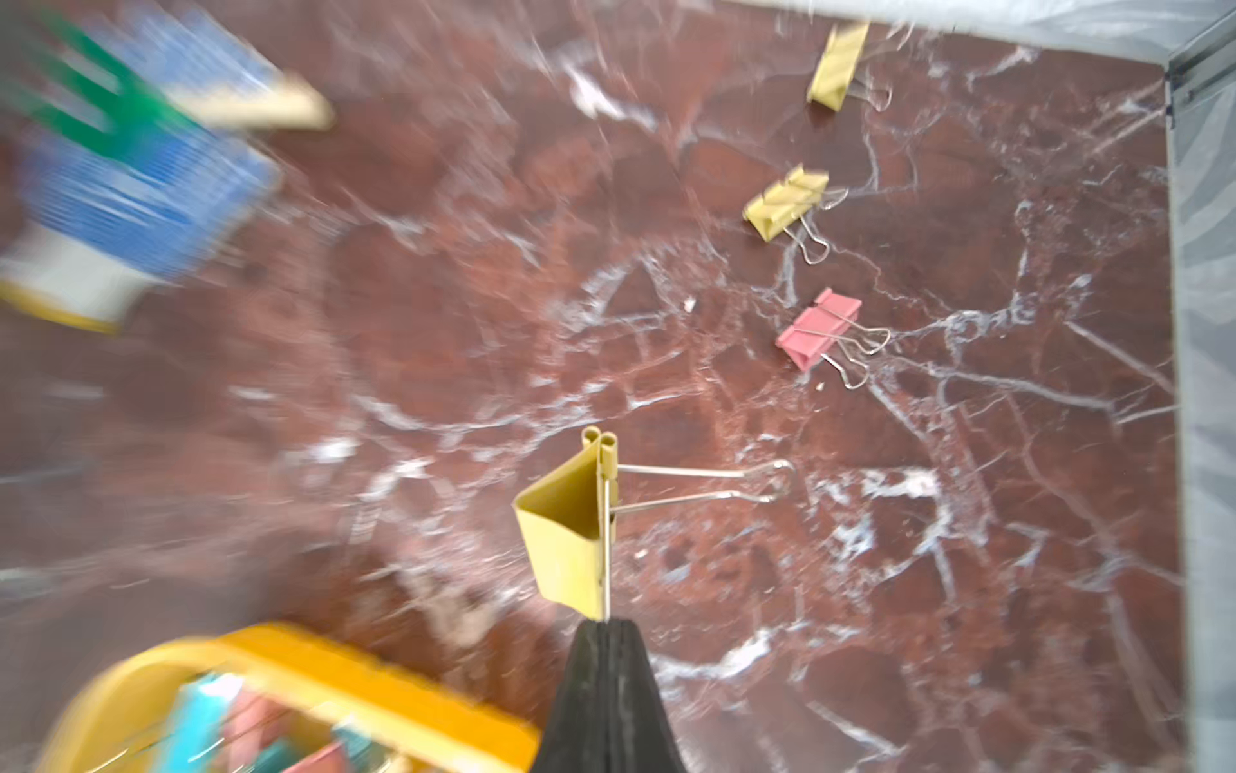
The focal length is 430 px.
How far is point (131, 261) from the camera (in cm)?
29.5
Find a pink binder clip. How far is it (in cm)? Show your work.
Pixel: (821, 326)
Edges: (805, 310), (869, 373)
Span in pixels = sqrt((869 - 805)**2 + (373 - 310)**2) = 90 px
Physical span ~ 6.0 cm
Distance from the camera = focal length * physical span / span in pixels = 430 * 6.0 / 90 = 28.7 cm
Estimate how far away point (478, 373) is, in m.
0.29
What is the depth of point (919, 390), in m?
0.30
